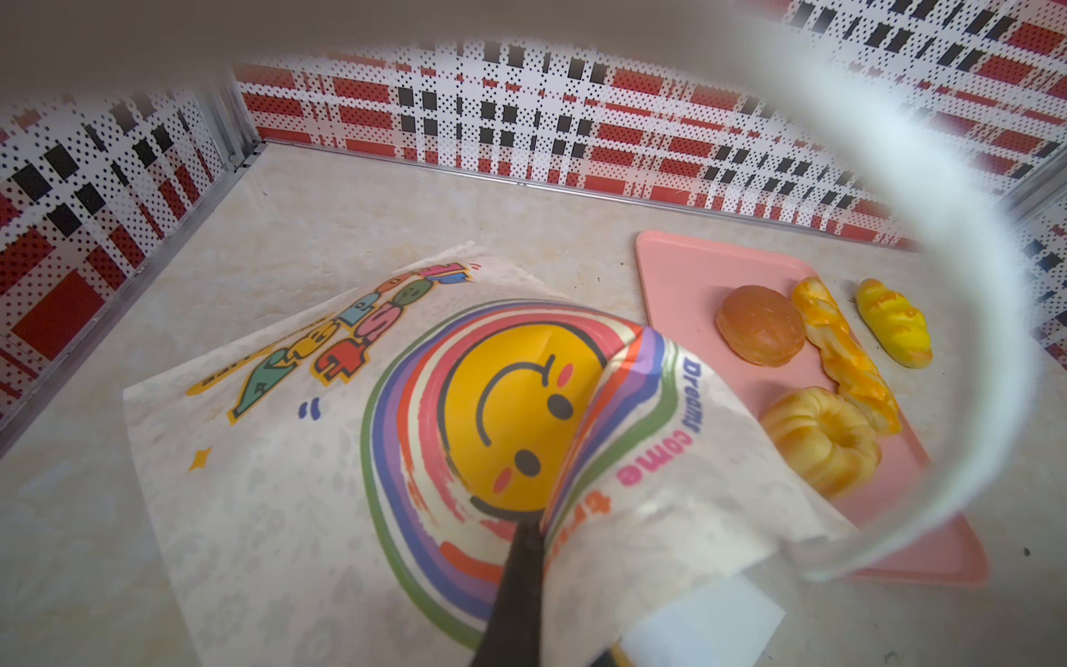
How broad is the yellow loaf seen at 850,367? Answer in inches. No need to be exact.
Around 2 in across.
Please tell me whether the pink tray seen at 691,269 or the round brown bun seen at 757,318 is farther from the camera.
I'd go with the pink tray.
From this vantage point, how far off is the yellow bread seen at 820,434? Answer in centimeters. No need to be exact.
32 cm from the camera.
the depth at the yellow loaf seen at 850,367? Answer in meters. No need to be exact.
Approximately 0.41 m.
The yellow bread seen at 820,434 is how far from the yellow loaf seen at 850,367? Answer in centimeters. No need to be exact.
Somewhere around 14 cm.
